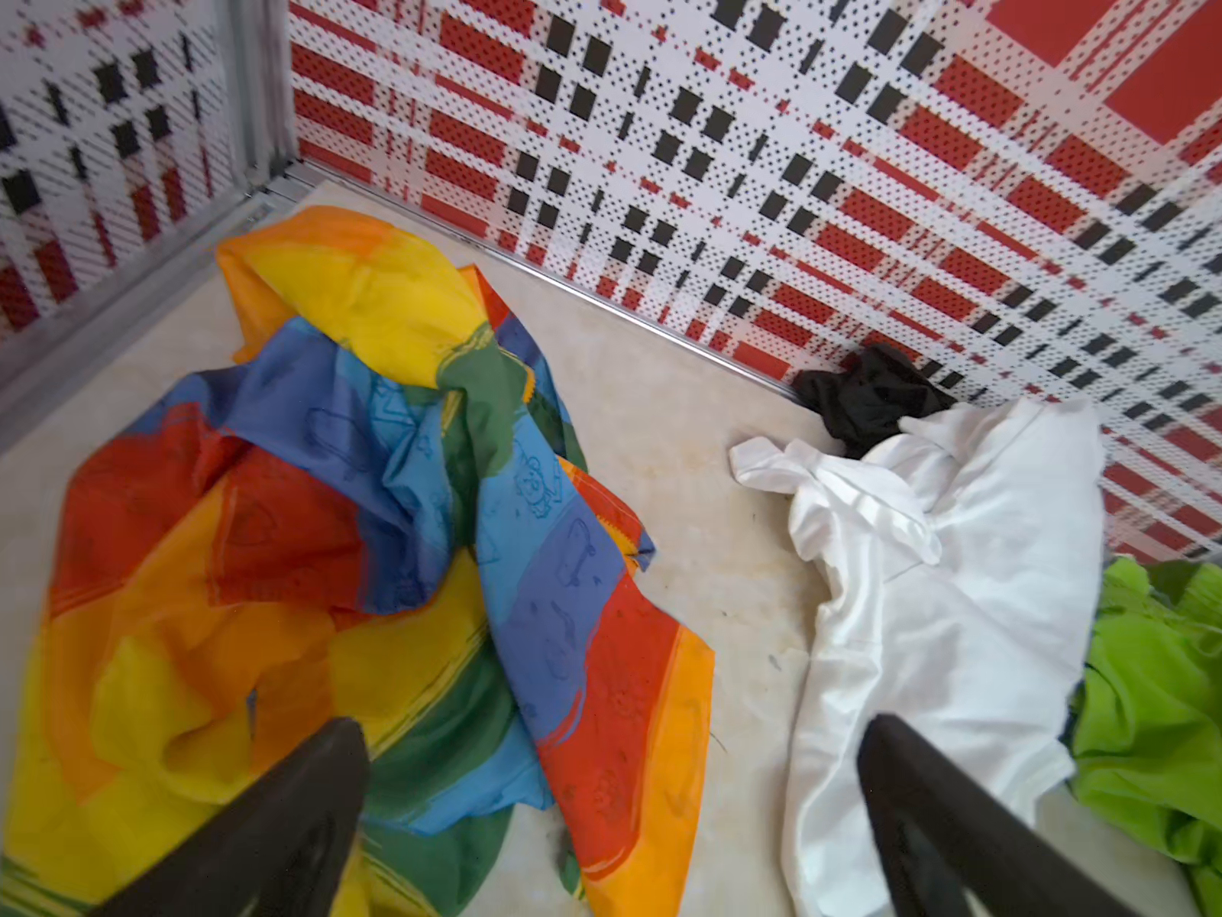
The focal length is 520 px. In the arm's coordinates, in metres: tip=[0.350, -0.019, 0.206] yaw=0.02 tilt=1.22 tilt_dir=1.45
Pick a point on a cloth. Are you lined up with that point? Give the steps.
Cloth: pixel (359, 555)
Where the gripper would land, going straight down: (453, 860)
Error right in the picture: about -0.066 m
Error up in the picture: about 0.091 m
Picture right, in the arm's axes = (cos(yaw), sin(yaw)) = (cos(0.02), sin(0.02)) = (1.000, 0.020)
Picture up, in the arm's axes = (-sin(yaw), cos(yaw)) = (-0.020, 1.000)
Move = error right * picture right + error up * picture up = -0.066 * (1.000, 0.020) + 0.091 * (-0.020, 1.000) = (-0.068, 0.090) m
Goal = tip + move = (0.350, -0.019) + (-0.068, 0.090) = (0.282, 0.071) m
Distance to move = sqrt((-0.068)^2 + 0.090^2) = 0.113 m
Lined up (within 0.02 m)? 0.113 >= 0.02, so no
